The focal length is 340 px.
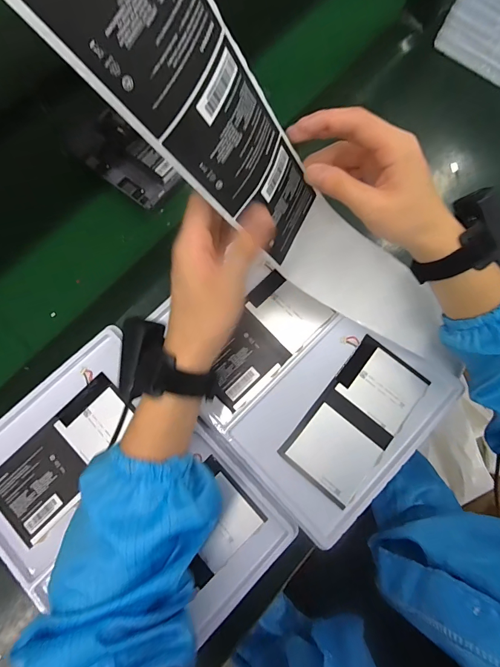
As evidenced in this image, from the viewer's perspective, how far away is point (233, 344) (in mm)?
405

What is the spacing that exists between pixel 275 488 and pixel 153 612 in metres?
0.157

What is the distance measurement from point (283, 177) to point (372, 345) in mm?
228

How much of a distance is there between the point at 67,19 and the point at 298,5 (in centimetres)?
96.1

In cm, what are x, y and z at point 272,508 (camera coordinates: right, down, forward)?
(2.5, 19.0, 38.1)

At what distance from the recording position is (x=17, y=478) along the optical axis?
390mm

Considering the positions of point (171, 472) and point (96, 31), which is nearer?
point (96, 31)

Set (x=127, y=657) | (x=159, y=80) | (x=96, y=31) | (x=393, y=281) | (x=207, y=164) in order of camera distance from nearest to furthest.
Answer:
(x=96, y=31) < (x=159, y=80) < (x=207, y=164) < (x=127, y=657) < (x=393, y=281)

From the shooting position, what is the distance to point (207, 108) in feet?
0.677

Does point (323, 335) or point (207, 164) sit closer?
point (207, 164)

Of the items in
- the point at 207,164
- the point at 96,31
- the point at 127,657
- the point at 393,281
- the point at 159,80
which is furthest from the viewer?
the point at 393,281

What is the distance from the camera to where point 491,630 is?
22.7cm

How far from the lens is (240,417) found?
392 millimetres

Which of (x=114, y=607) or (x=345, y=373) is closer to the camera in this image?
(x=114, y=607)

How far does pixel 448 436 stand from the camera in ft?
2.570

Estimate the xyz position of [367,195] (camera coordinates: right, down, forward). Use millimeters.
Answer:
(94, -110, 269)

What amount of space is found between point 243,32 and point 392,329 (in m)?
0.897

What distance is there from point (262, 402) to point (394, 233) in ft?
0.742

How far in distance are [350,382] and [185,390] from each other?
0.709 ft

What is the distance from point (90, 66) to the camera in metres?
0.161

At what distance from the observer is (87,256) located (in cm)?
46.8

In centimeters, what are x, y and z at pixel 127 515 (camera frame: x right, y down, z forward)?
(-8.5, 12.6, 24.4)

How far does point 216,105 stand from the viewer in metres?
0.209
